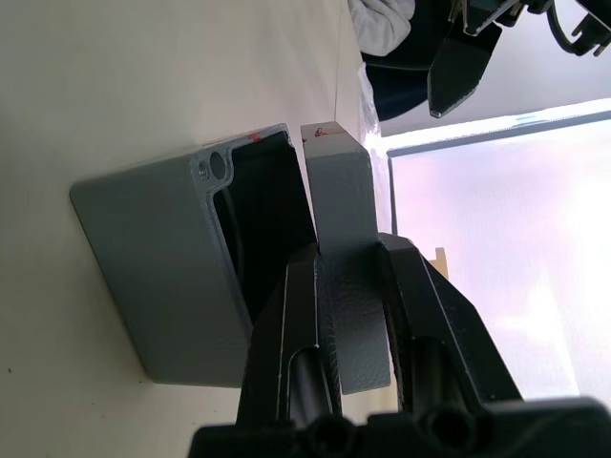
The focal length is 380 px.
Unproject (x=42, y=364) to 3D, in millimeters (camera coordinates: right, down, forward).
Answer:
(-63, 32, 88)

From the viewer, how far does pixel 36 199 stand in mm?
89

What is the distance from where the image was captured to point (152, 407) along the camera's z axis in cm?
12.4

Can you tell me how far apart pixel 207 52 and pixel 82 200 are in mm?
109

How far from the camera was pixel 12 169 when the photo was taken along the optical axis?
8.3 cm

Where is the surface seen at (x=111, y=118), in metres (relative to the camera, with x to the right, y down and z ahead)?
(-0.060, -0.034, 0.114)

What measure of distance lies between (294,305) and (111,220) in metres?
0.061

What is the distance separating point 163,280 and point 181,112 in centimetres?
7.9

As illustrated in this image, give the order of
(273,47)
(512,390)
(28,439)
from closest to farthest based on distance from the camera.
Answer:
(512,390)
(28,439)
(273,47)

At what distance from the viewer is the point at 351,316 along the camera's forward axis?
0.097 metres

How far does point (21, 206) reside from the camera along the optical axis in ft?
0.277

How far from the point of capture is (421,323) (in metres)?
0.063

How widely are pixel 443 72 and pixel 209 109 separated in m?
0.145

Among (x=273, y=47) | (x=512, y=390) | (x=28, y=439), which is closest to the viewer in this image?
(x=512, y=390)

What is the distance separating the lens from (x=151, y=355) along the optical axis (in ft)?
0.382

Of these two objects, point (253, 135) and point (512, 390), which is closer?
point (512, 390)

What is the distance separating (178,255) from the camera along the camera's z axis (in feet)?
0.334

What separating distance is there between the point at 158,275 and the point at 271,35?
0.217 meters

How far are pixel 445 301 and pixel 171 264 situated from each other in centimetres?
7.2

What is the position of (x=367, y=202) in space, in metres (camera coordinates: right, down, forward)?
(0.015, -0.006, 0.090)

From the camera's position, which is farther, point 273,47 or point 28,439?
point 273,47

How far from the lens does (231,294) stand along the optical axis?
10.2cm

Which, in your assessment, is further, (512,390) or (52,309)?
(52,309)
